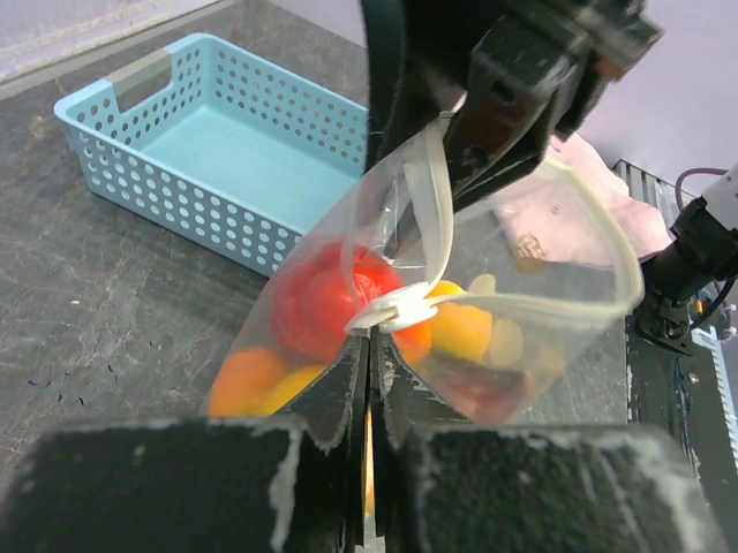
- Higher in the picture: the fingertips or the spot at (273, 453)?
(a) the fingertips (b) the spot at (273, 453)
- (a) the fingertips
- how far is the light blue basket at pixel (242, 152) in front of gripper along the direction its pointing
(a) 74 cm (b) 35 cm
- (b) 35 cm
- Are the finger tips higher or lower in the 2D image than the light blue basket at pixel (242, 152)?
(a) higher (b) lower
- (b) lower
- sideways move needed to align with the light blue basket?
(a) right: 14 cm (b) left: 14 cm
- (b) left: 14 cm
